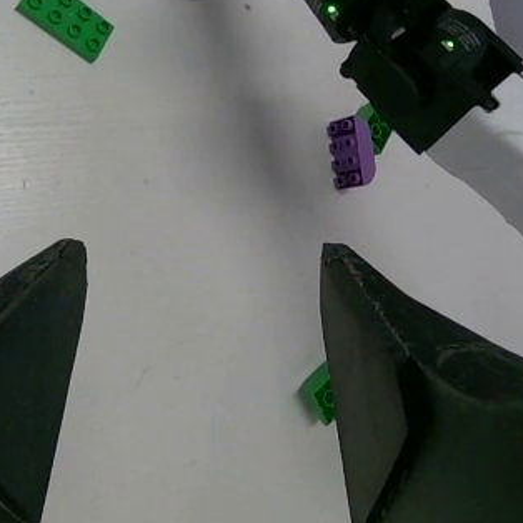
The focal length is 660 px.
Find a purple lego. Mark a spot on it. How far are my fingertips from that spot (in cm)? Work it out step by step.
Where the fingertips would meet: pixel (200, 256), depth ≈ 14.9 cm
Purple lego: pixel (348, 134), depth ≈ 58.4 cm
Ahead = object depth − fingertip depth = 58.4 − 14.9 = 43.5 cm
Right of the fingertips ≈ 11.7 cm
Down from the fingertips ≈ -6.0 cm
Distance = √(ahead² + right² + down²) = √(43.5² + 11.7² + (-6.0)²) = 45.4 cm
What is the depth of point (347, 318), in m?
0.11
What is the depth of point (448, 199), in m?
0.69
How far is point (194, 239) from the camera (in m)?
0.50
